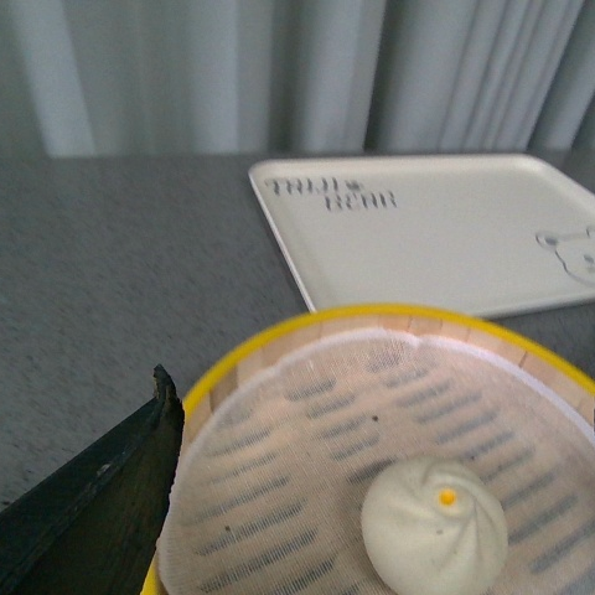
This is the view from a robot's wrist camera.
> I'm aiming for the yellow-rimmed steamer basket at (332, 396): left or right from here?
Left.
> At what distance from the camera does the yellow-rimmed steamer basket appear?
26.8 centimetres.
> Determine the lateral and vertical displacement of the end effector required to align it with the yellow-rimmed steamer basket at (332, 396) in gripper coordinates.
Left by 1.2 centimetres / down by 10.8 centimetres.
